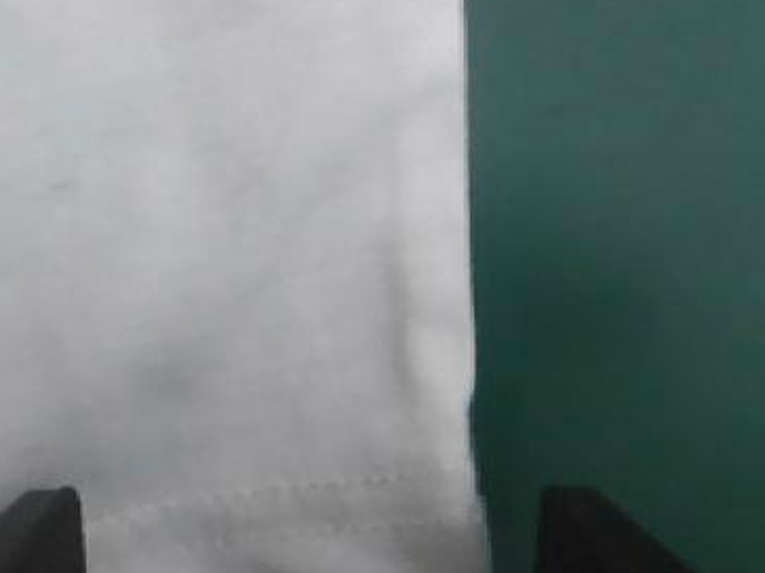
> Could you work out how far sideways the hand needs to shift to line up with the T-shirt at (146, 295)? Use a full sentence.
The off-center distance of the T-shirt at (146, 295) from the gripper centerline is 20 mm left.
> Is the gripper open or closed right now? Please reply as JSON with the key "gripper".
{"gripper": "open"}
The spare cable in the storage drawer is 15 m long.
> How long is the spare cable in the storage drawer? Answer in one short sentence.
The spare cable is 15 m long.
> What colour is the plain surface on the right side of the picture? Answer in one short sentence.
The surface on the right is dark green.
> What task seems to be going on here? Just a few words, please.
Handling or folding fabric
